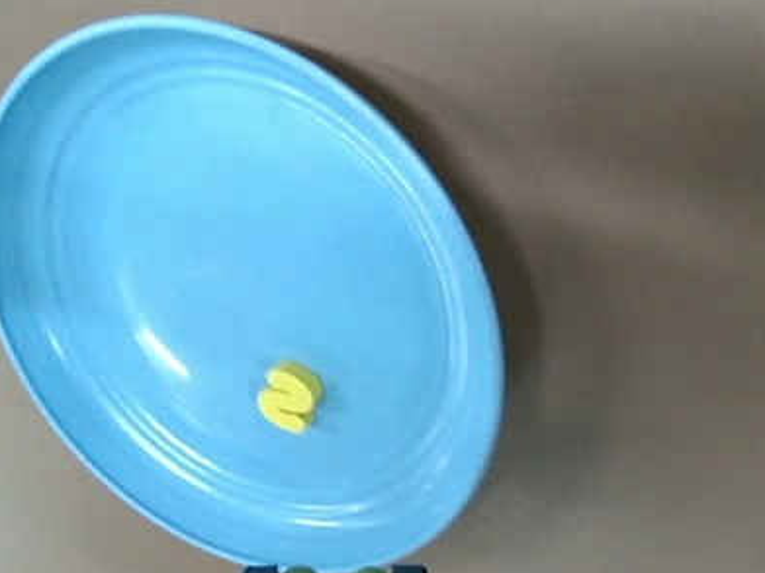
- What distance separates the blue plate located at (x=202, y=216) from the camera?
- I'd estimate 25.0 cm.
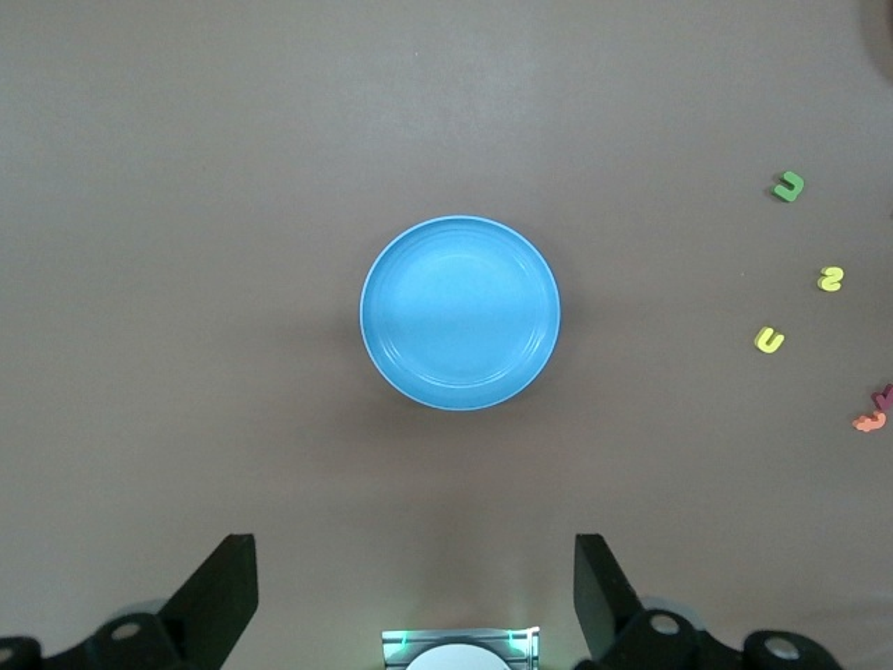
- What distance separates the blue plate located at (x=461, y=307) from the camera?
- I'd estimate 54.9 cm.
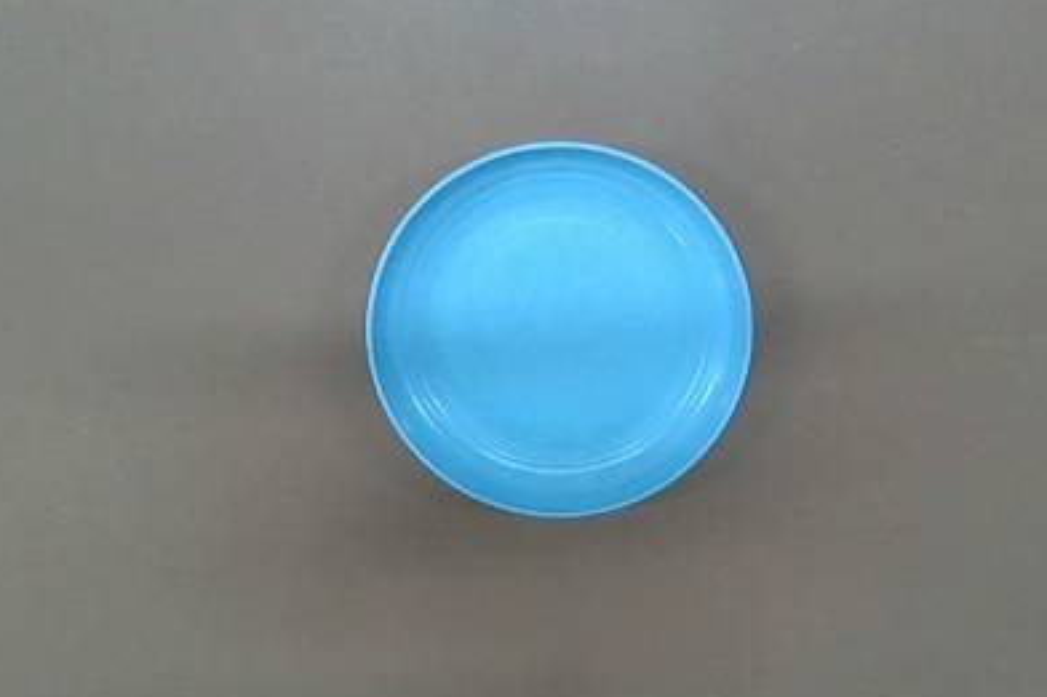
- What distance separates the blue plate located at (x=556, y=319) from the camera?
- I'd estimate 54.6 cm.
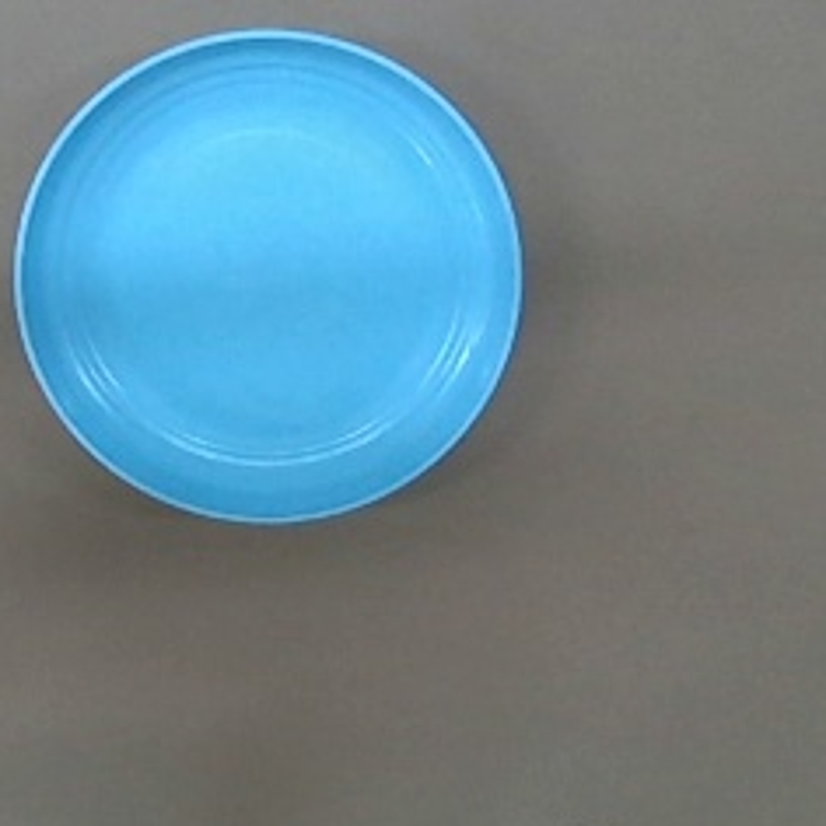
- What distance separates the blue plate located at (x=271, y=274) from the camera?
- I'd estimate 54.6 cm.
